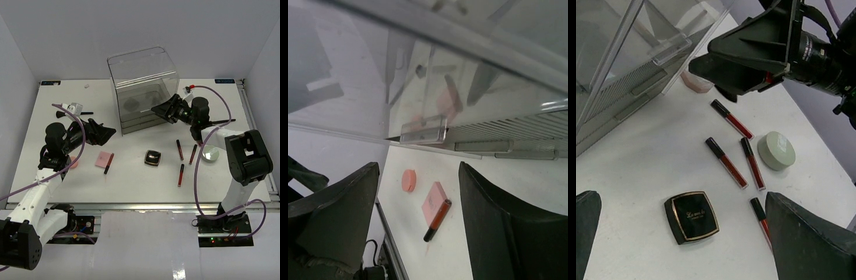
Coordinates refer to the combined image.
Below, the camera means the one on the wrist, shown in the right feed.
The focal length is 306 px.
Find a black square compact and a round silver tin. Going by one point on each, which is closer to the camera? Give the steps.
Black square compact: pixel (691, 218), depth ≈ 40.9 cm
Round silver tin: pixel (776, 149), depth ≈ 57.5 cm
Depths: 40.9 < 57.5
Closer to the camera: black square compact
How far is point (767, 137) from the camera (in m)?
0.577
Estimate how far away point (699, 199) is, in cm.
43.1
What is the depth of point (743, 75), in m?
0.375
